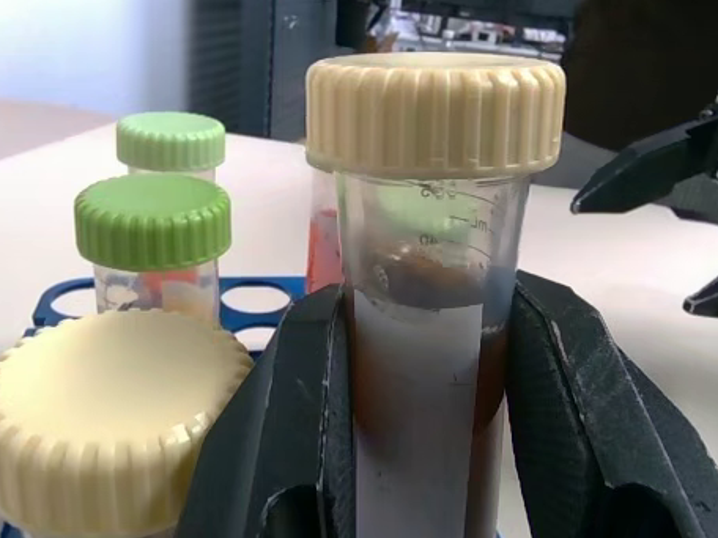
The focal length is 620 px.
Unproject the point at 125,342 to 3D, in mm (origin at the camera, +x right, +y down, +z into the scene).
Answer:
(-36, 11, 97)

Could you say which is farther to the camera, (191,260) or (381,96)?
(191,260)

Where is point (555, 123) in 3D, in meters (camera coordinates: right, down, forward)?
(0.024, -0.018, 0.075)

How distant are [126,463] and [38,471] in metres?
0.012

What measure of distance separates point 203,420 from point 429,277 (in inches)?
1.32

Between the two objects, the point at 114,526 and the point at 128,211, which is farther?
the point at 128,211

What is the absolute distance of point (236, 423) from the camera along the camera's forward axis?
0.073m

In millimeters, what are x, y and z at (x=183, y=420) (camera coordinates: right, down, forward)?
(-22, 19, 79)

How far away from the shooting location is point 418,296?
0.080 meters

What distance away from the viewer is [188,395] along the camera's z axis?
82 mm

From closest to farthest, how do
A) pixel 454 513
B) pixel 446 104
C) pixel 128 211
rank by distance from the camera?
pixel 446 104, pixel 454 513, pixel 128 211

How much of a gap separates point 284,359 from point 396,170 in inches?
1.05

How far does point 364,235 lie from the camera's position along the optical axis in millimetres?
80

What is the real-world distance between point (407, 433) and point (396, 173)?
0.037 m

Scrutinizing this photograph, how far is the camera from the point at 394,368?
84 millimetres

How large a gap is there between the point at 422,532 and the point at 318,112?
6.1 centimetres

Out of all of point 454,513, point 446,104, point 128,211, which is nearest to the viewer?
point 446,104

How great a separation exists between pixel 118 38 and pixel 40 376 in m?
1.018

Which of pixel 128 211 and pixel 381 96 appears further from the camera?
pixel 128 211

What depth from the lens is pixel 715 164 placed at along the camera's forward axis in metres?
0.245

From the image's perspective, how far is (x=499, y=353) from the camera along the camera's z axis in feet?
0.280

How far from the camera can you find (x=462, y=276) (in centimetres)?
7.8

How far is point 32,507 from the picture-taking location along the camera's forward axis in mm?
82
